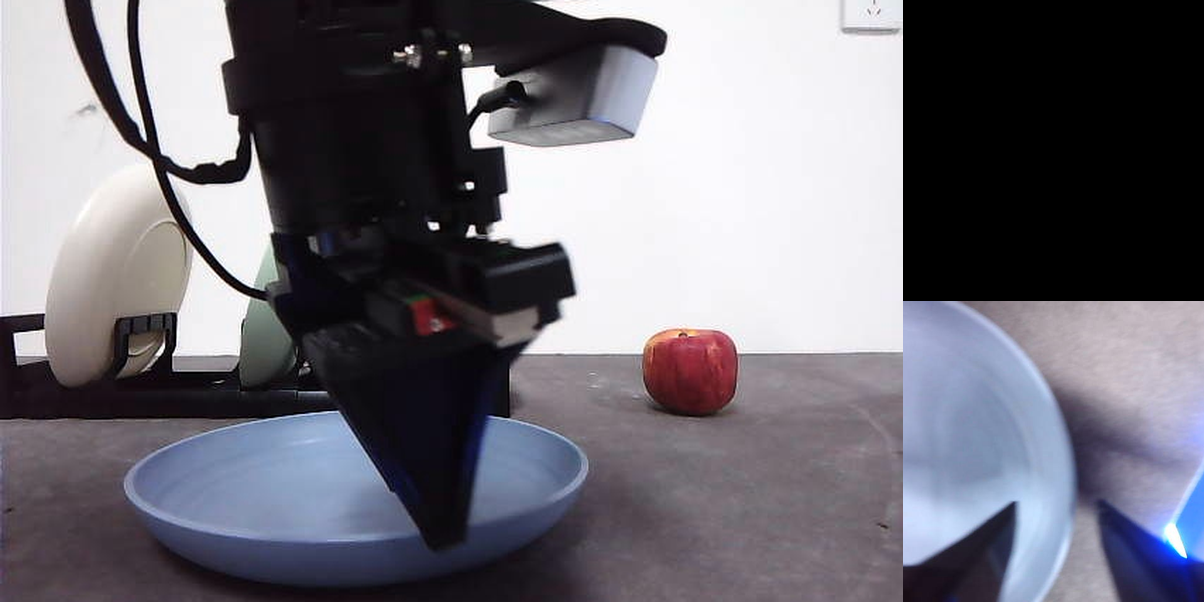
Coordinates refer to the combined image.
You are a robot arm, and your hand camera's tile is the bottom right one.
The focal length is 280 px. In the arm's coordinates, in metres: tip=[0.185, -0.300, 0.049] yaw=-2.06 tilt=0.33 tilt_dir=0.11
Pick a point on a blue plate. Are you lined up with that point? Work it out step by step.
Blue plate: at (934, 426)
Spot straight below the gripper: (1072, 497)
Gap right in the image ≈ -0.079 m
Gap up in the image ≈ 0.040 m
Image right, in the arm's axes = (cos(yaw), sin(yaw)) = (cos(-2.06), sin(-2.06)) = (-0.470, -0.883)
Image up, in the arm's axes = (-sin(yaw), cos(yaw)) = (0.883, -0.470)
Move = gap right · image right + gap up · image up = -0.079 · (-0.470, -0.883) + 0.040 · (0.883, -0.470) = (0.072, 0.051) m
New position = tip + move = (0.185, -0.300) + (0.072, 0.051) = (0.257, -0.249) m
Distance to move = √(0.072² + 0.051²) = 0.088 m
Lined up (within 0.02 m)? 0.088 ≥ 0.02, so no
